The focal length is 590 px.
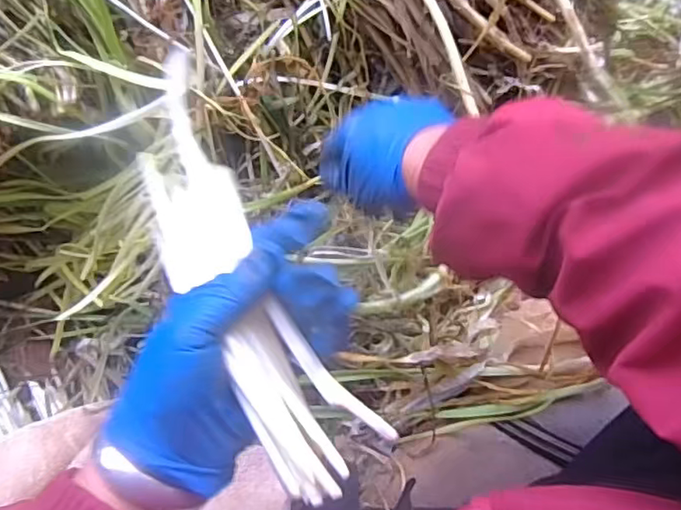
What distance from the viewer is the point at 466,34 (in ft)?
1.533

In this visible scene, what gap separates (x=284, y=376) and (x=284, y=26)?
0.300 meters

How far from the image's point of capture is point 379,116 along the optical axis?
19.77 inches

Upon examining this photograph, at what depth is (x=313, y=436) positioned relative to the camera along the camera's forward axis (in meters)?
0.266

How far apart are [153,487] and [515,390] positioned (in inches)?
10.62

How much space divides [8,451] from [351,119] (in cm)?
35.7

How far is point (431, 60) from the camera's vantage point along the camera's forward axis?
486mm

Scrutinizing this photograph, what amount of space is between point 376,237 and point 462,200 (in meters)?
0.237

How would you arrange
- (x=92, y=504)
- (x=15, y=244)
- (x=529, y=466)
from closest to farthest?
(x=92, y=504)
(x=529, y=466)
(x=15, y=244)

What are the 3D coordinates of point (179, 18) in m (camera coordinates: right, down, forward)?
(-0.128, -0.188, 0.464)

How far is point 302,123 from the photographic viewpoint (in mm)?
477

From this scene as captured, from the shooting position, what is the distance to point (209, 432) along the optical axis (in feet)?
0.819

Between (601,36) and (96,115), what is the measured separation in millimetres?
449

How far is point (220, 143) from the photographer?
492mm

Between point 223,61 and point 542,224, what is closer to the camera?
point 542,224

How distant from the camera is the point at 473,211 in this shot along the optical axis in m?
0.280

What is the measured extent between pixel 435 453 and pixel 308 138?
26.5 cm

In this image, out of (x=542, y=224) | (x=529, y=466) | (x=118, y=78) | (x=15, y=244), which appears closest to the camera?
(x=542, y=224)

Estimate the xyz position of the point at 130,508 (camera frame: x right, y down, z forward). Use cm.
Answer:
(-8.7, 10.5, 24.3)

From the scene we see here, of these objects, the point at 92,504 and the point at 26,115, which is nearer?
the point at 92,504

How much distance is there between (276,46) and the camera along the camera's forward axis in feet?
1.540

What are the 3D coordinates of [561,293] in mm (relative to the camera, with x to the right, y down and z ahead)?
(102, 18, 277)

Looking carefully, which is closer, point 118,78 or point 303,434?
point 303,434
